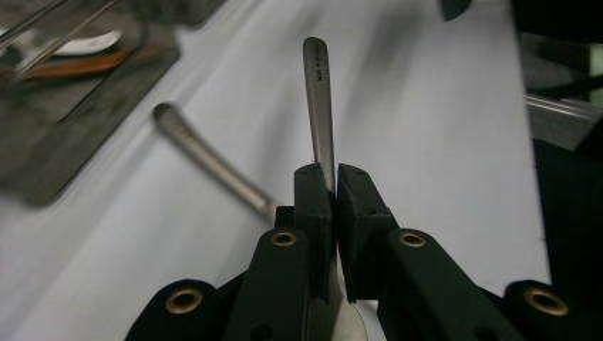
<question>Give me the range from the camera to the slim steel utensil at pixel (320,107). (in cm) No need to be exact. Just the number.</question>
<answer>13</answer>
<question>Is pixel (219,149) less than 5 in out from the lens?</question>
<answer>no</answer>
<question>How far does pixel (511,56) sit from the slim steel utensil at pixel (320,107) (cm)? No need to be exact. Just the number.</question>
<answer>22</answer>
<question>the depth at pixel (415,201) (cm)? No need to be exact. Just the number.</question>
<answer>18</answer>
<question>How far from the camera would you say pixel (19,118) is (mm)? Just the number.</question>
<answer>138</answer>
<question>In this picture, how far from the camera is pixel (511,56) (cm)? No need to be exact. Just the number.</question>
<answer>26</answer>
